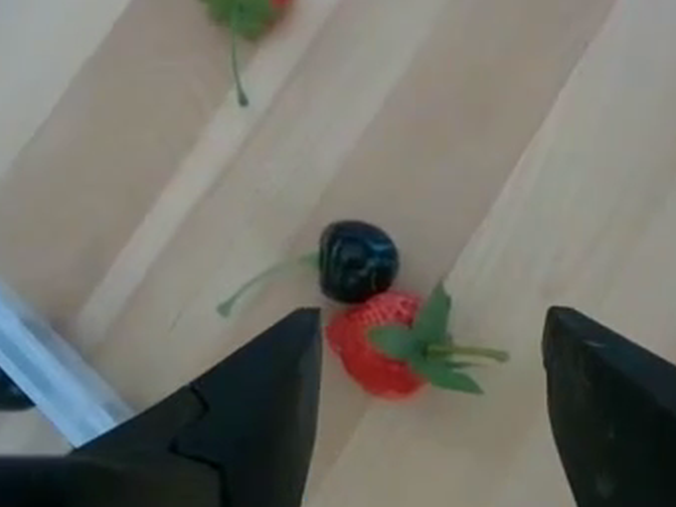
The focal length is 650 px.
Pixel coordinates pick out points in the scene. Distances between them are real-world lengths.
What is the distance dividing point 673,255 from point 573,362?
0.141 metres

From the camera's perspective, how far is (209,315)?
20.9cm

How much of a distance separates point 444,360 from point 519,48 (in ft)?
0.362

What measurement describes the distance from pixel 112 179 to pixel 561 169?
14.9cm

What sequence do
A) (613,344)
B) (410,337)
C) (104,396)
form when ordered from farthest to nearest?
(104,396) → (410,337) → (613,344)

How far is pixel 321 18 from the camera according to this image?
0.718 ft

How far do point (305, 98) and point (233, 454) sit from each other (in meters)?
0.169

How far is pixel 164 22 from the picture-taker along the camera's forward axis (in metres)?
0.221

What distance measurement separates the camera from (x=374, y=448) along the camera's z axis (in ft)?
0.664

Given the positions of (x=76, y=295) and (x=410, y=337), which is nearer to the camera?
(x=410, y=337)

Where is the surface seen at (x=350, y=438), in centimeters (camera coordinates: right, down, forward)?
(0.4, 5.7, 20.3)

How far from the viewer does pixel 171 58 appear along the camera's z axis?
219 millimetres

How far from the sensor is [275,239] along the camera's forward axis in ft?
0.692

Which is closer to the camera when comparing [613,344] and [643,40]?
[613,344]

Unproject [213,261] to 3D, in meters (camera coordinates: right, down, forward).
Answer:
(-0.040, 0.002, 0.211)

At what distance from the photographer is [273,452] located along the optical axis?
0.253ft

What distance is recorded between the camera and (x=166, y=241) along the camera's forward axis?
21.2 centimetres

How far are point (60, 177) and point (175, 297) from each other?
0.183ft

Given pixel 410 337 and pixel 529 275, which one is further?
pixel 529 275

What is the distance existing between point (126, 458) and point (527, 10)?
0.206 metres

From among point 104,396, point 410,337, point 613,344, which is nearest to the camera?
point 613,344

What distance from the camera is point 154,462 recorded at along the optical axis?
0.196 ft

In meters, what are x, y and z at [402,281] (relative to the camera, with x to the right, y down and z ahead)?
(0.021, 0.009, 0.208)
